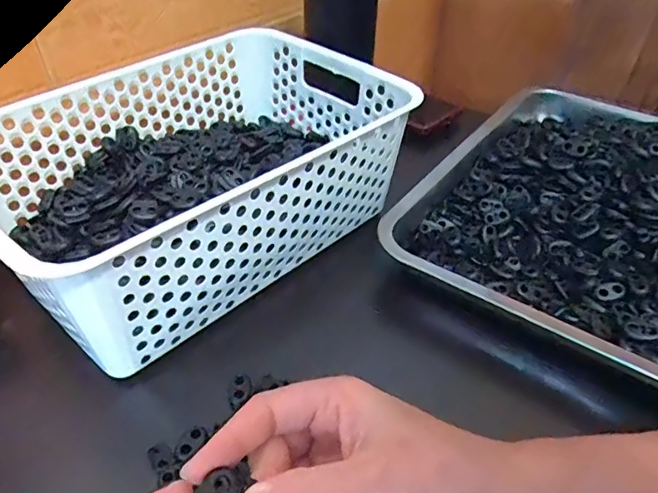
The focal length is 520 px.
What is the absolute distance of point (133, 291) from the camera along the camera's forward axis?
29.5 centimetres

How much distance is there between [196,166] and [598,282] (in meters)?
0.331

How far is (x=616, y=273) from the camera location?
396 millimetres

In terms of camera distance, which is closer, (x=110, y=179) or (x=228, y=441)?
(x=228, y=441)

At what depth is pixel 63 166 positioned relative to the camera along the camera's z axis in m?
0.446

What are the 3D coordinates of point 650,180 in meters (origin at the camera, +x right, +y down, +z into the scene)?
(0.272, -0.056, 0.454)

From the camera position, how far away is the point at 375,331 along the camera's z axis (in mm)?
443

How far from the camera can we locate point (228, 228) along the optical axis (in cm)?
32.2

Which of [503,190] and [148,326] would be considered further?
[503,190]

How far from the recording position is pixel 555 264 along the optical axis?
42.1 cm

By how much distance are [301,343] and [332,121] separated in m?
0.218

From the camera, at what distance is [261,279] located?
0.387m

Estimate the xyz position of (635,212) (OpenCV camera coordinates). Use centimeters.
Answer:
(24.3, -2.7, 42.6)

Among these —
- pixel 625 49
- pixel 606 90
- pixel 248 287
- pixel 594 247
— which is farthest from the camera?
pixel 606 90

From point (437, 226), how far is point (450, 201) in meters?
0.045

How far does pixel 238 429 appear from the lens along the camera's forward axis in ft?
0.706

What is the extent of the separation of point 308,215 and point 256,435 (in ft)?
0.637

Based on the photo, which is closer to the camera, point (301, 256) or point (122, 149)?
point (301, 256)

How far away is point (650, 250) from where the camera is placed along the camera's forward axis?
0.410 metres

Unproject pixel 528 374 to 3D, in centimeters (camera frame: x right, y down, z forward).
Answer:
(13.6, 8.8, 36.4)

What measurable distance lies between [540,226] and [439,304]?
11.8 centimetres

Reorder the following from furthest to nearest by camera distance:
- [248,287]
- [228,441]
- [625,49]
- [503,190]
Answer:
[625,49]
[503,190]
[248,287]
[228,441]

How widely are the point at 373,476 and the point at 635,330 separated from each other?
0.247 metres
